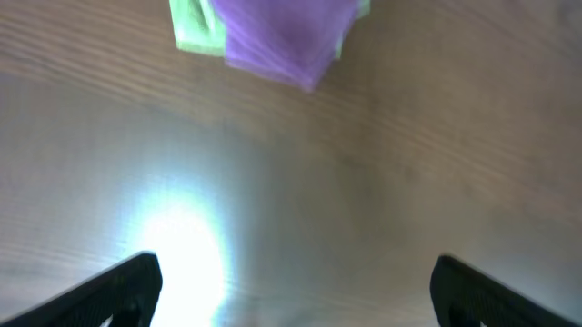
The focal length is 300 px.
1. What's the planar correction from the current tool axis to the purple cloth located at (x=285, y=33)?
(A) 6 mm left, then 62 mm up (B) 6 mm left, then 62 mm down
A
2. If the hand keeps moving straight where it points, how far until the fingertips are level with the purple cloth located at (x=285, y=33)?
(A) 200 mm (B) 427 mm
A
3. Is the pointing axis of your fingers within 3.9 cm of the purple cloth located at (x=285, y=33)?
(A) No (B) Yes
A
